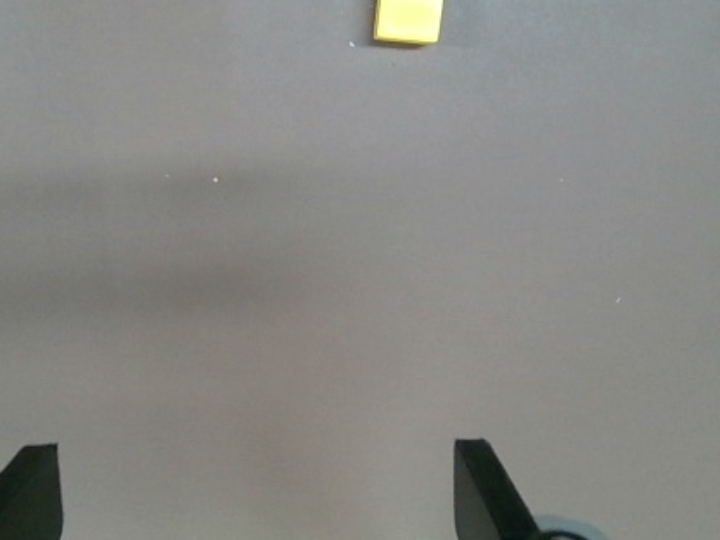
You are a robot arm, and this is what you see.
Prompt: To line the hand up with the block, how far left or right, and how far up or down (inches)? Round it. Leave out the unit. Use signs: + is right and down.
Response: [+4, -7]

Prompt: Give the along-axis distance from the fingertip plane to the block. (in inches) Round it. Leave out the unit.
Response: 16

